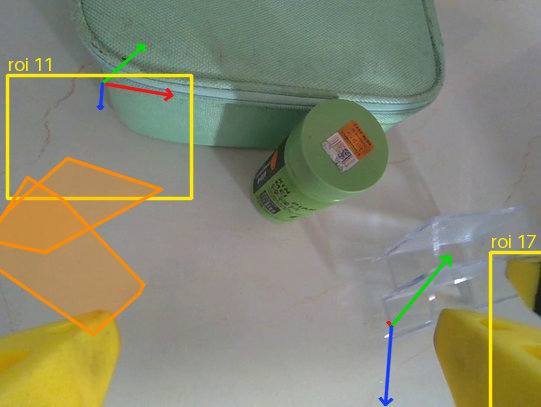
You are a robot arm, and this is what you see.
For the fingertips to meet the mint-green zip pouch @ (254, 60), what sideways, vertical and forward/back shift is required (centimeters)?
1 cm to the left, 6 cm up and 12 cm forward, relative to the hand.
